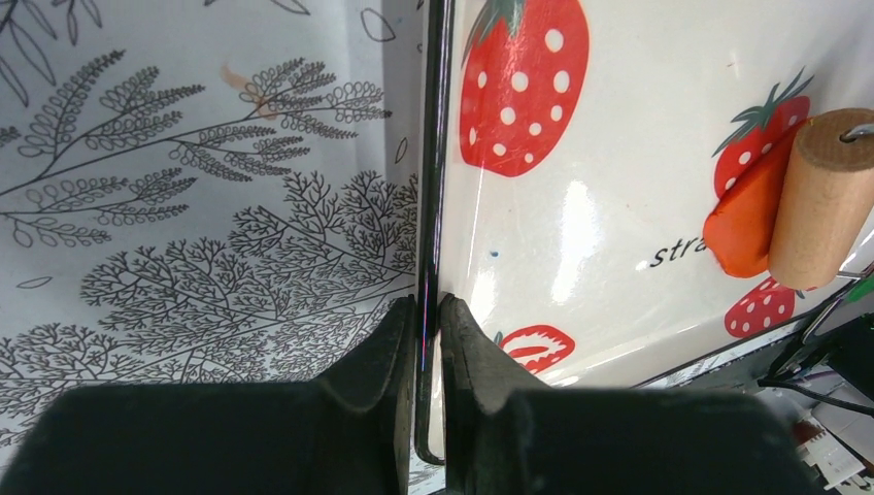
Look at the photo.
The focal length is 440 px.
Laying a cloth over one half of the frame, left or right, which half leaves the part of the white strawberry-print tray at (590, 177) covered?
Right
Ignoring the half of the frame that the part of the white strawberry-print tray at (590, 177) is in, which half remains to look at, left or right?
Left
